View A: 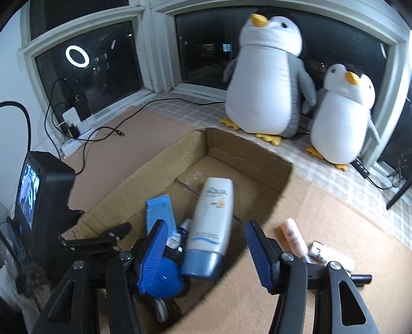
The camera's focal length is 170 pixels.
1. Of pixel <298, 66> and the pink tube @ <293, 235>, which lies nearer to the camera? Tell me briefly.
The pink tube @ <293, 235>, I think.
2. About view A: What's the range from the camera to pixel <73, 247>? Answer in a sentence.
Its depth is about 11.5 cm.
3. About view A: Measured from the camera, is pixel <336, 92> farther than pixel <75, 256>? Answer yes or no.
Yes
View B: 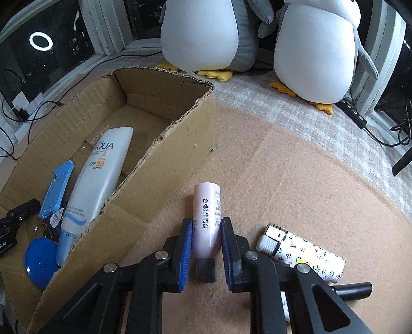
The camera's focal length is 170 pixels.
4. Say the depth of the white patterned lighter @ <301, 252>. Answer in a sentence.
That's 9.8 cm.
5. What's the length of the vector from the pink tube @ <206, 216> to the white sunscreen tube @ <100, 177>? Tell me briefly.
Best guess: 8.8 cm.
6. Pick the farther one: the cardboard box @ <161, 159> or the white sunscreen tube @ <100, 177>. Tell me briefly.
The white sunscreen tube, by depth.
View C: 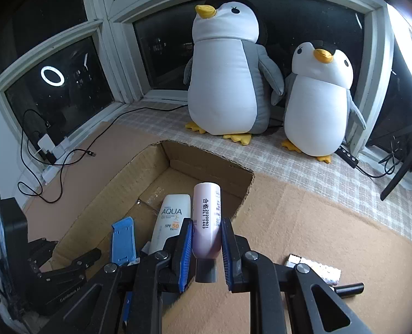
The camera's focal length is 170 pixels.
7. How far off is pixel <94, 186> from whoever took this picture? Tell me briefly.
Depth: 29.9 cm.
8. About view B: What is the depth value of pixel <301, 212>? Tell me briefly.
Roughly 12.4 cm.
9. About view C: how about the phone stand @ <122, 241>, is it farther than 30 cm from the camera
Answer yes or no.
No
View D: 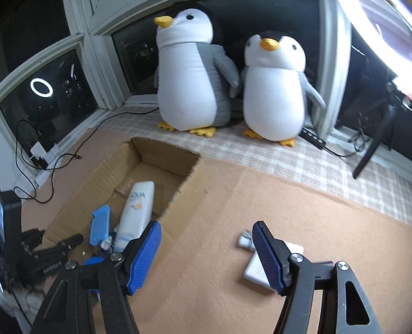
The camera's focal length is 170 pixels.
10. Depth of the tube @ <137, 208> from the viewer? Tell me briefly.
About 21.1 cm from the camera.
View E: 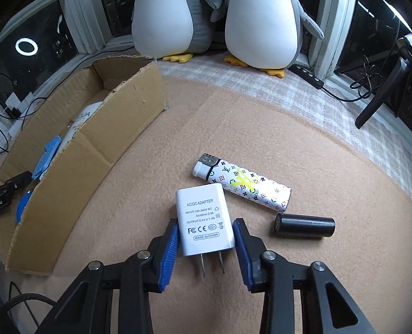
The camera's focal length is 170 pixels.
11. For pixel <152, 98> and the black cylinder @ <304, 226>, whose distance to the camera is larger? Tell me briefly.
Probably pixel <152, 98>.
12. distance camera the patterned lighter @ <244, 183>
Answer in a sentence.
It's roughly 12.9 cm from the lens.
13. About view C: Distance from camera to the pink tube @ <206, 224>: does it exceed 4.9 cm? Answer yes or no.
Yes
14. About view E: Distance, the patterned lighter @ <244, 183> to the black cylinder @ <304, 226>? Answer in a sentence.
It's about 5.9 cm.
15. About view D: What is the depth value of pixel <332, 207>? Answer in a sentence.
The depth is 20.1 cm.
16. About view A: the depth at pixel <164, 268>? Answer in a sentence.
I'd estimate 15.6 cm.
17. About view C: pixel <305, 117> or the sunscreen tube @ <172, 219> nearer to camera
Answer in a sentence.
The sunscreen tube @ <172, 219> is closer.
